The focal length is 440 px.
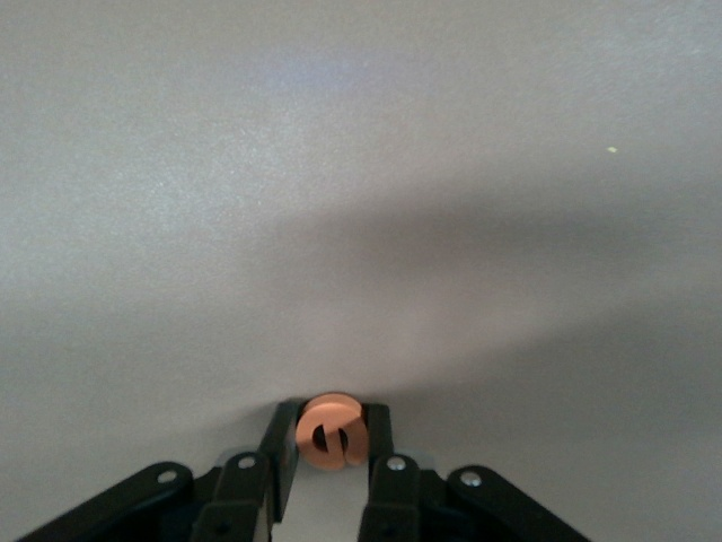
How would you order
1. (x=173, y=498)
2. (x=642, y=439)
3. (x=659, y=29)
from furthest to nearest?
(x=642, y=439) → (x=659, y=29) → (x=173, y=498)

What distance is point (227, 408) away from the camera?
0.533 feet

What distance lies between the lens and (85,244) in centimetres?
15.5

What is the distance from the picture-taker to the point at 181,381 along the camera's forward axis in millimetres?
162

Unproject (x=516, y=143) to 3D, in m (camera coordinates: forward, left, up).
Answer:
(0.143, -0.050, 0.042)

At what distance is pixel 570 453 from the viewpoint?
0.159 metres

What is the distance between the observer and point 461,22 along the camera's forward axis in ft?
0.452

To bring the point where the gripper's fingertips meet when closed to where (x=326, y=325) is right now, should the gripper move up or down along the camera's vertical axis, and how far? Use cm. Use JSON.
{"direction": "up", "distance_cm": 4.1}

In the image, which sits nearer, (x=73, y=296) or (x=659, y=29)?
(x=659, y=29)

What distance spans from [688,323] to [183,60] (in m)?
0.193

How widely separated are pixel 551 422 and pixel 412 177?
101 millimetres

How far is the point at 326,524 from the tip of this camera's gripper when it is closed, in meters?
0.038

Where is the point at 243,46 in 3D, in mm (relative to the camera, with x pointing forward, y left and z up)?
(142, 40, 74)

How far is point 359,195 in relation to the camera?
0.148 metres

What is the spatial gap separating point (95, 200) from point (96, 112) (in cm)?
3.0

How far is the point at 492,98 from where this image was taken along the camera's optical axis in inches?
5.55

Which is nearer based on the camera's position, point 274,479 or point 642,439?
point 274,479

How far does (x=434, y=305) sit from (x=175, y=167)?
101 millimetres

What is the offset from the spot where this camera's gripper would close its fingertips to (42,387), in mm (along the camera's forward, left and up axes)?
(1, 111, 16)

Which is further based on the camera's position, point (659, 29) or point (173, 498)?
point (659, 29)

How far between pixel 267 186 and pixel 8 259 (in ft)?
0.327

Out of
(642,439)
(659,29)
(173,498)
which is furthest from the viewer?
(642,439)

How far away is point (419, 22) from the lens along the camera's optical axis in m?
0.138

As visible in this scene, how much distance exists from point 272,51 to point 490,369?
13.1 centimetres

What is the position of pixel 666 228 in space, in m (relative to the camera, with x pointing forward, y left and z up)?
(0.145, -0.101, 0.015)

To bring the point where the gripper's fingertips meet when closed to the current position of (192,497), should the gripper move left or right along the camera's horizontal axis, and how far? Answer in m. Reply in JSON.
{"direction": "left", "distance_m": 0.033}

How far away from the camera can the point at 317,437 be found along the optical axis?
153mm
